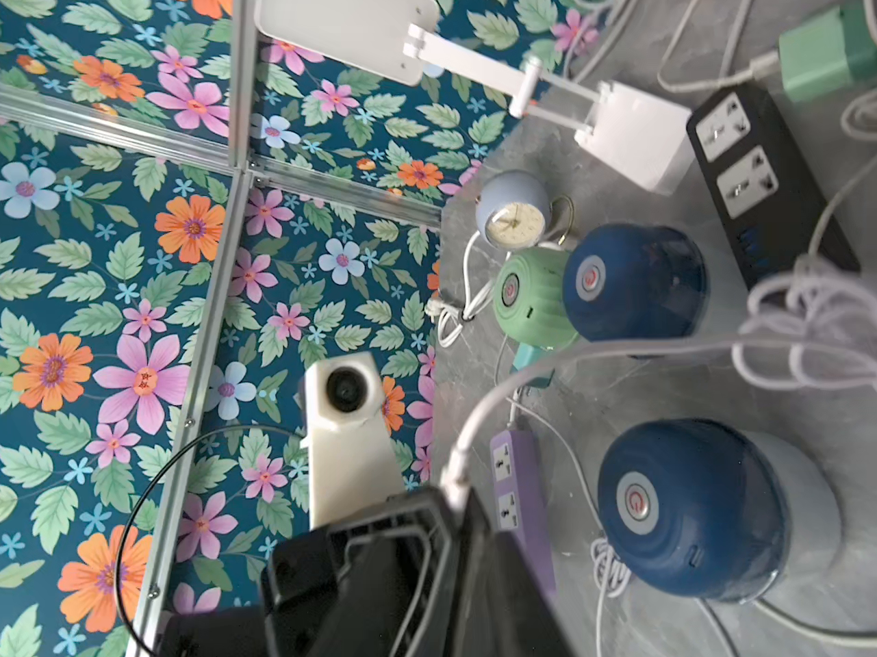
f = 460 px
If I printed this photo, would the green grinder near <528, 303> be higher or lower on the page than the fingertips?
Higher

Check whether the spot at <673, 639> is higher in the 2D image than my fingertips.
No

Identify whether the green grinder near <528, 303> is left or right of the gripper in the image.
Right

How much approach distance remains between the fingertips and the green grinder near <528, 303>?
~281 millimeters

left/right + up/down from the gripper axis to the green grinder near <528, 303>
Right 82 millimeters, down 91 millimeters

